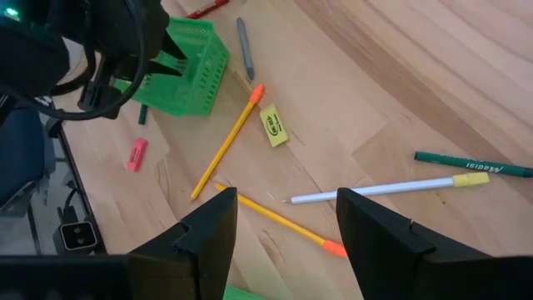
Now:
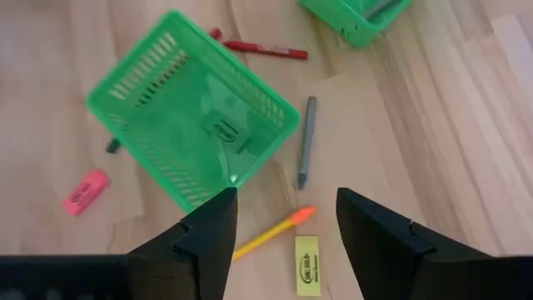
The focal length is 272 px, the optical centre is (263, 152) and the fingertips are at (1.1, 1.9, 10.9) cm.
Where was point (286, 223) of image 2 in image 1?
[249, 106]
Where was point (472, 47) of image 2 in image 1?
out of view
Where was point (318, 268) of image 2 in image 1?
[279, 122]
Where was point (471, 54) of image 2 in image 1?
out of view
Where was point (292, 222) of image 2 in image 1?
[253, 102]
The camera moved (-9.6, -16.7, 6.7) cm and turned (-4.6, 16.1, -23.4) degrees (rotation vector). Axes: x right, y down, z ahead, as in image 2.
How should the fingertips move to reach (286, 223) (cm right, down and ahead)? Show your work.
In image 1: (249, 106)
Lens distortion: small
With the camera's turn undone = (249, 106) rotated by (4.6, -16.1, 23.4) degrees = (196, 63)
Parallax in y = 63 − 223 = -160 px
Pixels from centre = 63 − 152 = -89 px
Depth = (focal length × move down − pixels from centre × move ahead) ÷ parallax = (272 × (-16.7) − (-89) × 6.7) ÷ (-160) = (-4542.4 − (-596.3)) ÷ (-160) = -3946.1 ÷ (-160) = 24.7 cm
Right of the camera = (x − centre x) × depth ÷ focal length = (286 − 263) × 24.7 ÷ 272 = 2.1 cm
Down from the camera = (y − centre y) × depth ÷ focal length = (223 − 152) × 24.7 ÷ 272 = 6.4 cm
Offset = (right, down, depth) − fingertips = (2.1, 6.4, 24.7) − (1.1, 1.9, 10.9) = (1.0, 4.5, 13.8) cm
Would closing now pinch that exact spot? no
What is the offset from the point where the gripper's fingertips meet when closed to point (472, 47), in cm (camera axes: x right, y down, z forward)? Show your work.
In image 1: out of view, so can't triangulate
Depth ≈ 25.2 cm
Right of the camera ≈ 19.7 cm
Down from the camera ≈ -9.8 cm
Offset = (right, down, depth) − fingertips = (19.7, -9.8, 25.2) − (1.1, 1.9, 10.9) = (18.6, -11.7, 14.3) cm
Would closing now pinch that exact spot? no
